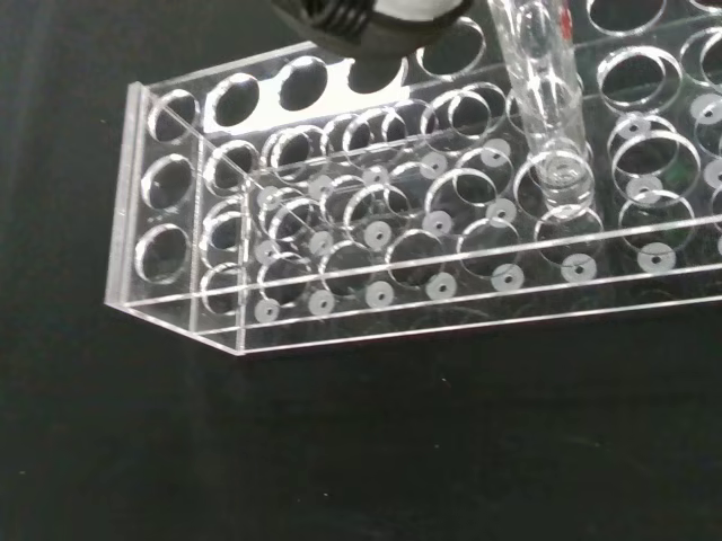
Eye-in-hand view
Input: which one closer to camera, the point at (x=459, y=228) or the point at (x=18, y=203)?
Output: the point at (x=459, y=228)
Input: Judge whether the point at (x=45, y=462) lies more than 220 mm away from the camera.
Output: yes
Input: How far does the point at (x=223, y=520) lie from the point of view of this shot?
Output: roughly 260 mm
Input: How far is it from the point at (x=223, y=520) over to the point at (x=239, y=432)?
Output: roughly 32 mm
